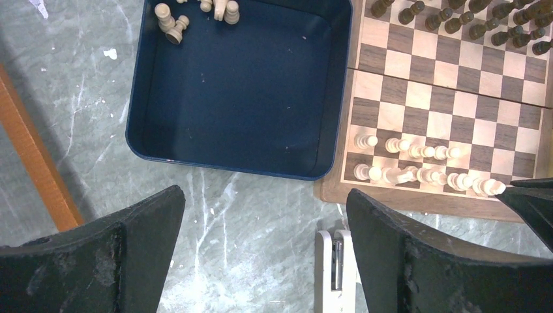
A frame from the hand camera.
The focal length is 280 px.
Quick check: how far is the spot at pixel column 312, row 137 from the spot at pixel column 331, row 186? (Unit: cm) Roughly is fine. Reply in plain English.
Roughly 6 cm in a straight line.

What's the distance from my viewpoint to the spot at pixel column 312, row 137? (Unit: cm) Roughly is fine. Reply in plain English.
Depth: 31 cm.

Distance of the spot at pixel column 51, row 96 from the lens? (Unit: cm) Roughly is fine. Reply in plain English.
Its depth is about 27 cm.

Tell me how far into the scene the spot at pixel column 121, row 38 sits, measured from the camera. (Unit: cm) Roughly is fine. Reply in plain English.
The camera is 28 cm from the spot at pixel column 121, row 38.

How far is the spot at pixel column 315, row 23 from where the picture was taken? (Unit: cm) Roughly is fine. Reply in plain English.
Roughly 31 cm.

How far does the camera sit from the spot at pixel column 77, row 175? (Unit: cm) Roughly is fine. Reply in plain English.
Approximately 28 cm.

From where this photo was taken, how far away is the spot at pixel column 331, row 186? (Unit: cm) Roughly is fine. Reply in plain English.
Around 30 cm.

